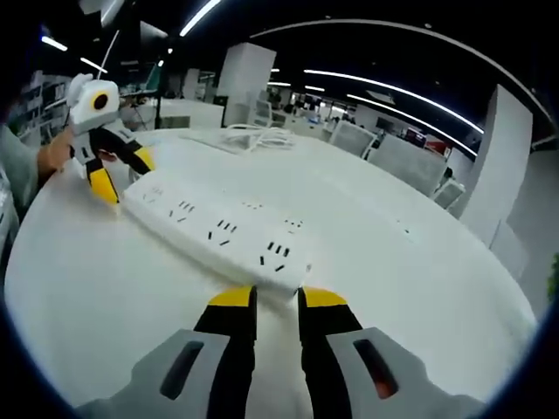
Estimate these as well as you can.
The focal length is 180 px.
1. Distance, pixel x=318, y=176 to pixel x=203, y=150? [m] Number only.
0.262
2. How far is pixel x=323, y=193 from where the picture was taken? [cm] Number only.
32.2
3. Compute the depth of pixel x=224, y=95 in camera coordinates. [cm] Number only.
392.5
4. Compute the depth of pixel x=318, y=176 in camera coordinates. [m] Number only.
0.393
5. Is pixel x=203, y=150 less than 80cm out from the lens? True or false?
True.
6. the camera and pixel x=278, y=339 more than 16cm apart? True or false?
False.
